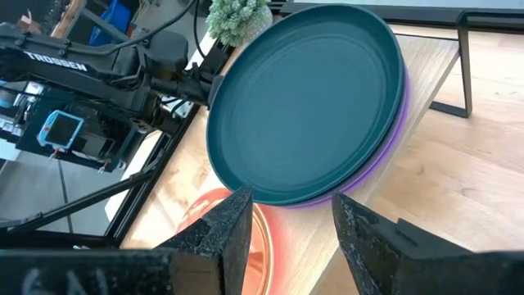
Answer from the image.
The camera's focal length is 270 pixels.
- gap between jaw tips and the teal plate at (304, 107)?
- Around 15.1 cm to the teal plate.
